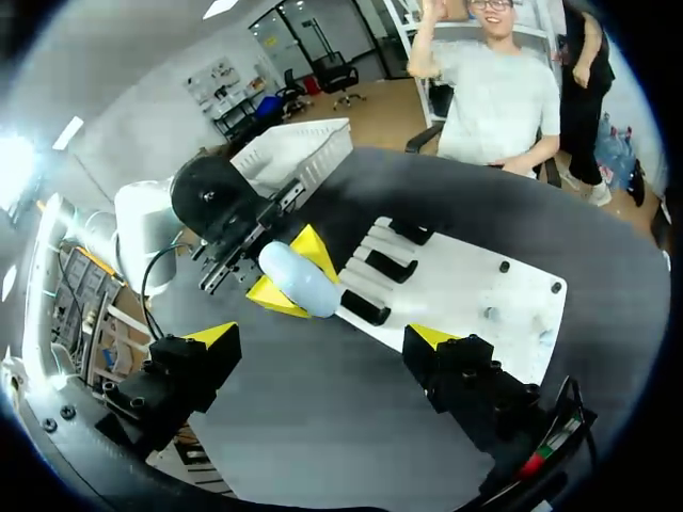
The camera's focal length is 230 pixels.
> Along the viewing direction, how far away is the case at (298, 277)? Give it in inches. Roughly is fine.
5
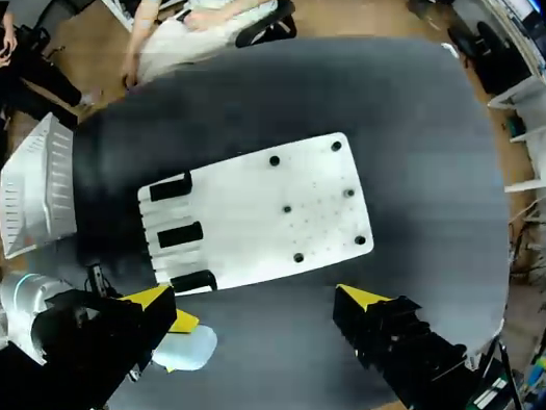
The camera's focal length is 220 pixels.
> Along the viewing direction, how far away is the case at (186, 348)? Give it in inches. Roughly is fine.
5
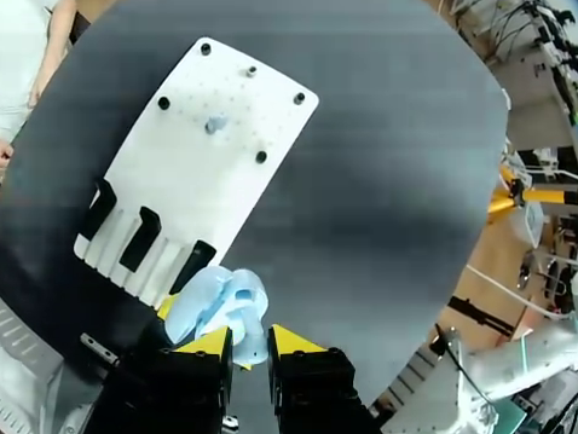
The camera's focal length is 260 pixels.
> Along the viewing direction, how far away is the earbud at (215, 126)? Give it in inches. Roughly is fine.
9
